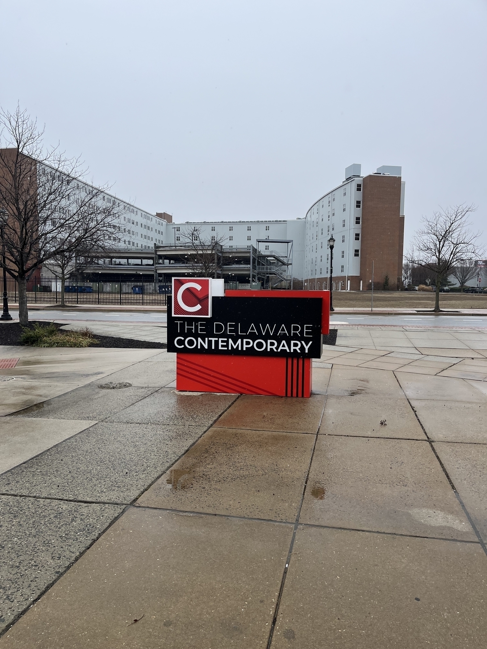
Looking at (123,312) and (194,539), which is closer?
(194,539)

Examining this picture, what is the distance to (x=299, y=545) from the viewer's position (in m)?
2.84

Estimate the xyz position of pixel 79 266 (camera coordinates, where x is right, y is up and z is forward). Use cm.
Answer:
(-1194, 424, 3234)

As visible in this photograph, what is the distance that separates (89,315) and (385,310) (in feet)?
65.0

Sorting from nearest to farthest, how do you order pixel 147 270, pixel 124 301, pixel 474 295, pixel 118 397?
pixel 118 397 < pixel 124 301 < pixel 474 295 < pixel 147 270

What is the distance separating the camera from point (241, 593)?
2.39m

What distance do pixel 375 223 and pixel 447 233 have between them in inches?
1605

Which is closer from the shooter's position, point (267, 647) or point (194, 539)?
point (267, 647)

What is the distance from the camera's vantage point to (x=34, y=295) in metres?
49.2

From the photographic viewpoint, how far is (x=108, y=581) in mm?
2490

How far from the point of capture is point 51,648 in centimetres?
204

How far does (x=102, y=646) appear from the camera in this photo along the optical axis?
2055 mm

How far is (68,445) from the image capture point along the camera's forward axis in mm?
4625

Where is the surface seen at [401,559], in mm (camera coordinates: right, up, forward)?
(961, -1425, 2697)

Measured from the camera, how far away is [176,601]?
2332 millimetres

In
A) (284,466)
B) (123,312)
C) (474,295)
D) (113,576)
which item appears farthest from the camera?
(474,295)

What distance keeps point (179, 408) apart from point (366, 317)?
21.7 meters

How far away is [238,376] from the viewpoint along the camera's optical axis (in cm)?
677

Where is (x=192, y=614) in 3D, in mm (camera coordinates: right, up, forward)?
(-260, -1468, 2244)

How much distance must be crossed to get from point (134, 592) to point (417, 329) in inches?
688

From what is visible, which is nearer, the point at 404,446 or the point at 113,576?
the point at 113,576

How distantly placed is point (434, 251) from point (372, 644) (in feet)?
107

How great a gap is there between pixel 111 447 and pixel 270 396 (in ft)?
9.02
